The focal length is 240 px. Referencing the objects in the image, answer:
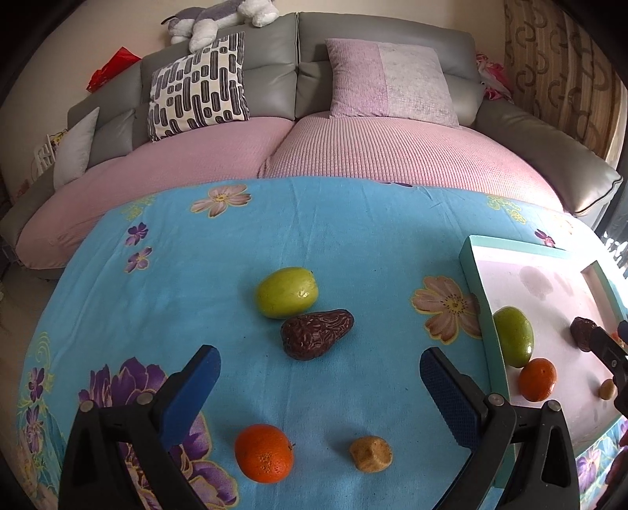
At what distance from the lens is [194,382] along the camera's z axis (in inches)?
3.11

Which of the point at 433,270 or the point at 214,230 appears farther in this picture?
the point at 214,230

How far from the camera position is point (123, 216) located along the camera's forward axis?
29.8 cm

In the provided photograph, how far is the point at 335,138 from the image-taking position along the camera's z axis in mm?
441

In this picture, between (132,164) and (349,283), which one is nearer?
(349,283)

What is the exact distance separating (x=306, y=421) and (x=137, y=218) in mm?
364

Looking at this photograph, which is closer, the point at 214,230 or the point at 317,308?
the point at 317,308

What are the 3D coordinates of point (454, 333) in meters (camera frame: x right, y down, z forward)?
(0.114, 0.047, 0.175)

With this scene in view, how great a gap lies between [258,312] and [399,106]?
67.5 cm

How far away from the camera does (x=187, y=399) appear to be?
0.07 meters

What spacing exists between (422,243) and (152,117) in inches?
36.07

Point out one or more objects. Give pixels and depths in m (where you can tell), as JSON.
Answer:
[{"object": "green fruit", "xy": [285, 292], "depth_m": 0.176}, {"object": "grey sofa", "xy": [275, 59]}, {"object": "dark wrinkled date", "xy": [316, 334], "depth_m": 0.157}, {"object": "orange", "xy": [264, 453], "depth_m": 0.100}, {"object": "table", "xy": [353, 220], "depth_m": 0.265}, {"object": "small tan lumpy fruit", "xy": [371, 453], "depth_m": 0.108}]

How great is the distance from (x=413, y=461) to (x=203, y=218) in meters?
0.33

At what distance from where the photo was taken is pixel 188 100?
1.756 feet

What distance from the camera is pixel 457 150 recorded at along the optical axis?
1.336ft

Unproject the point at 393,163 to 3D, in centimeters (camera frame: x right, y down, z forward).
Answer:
(13.3, -20.0, 37.6)

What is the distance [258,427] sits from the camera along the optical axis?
0.12 meters

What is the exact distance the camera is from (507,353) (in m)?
0.13
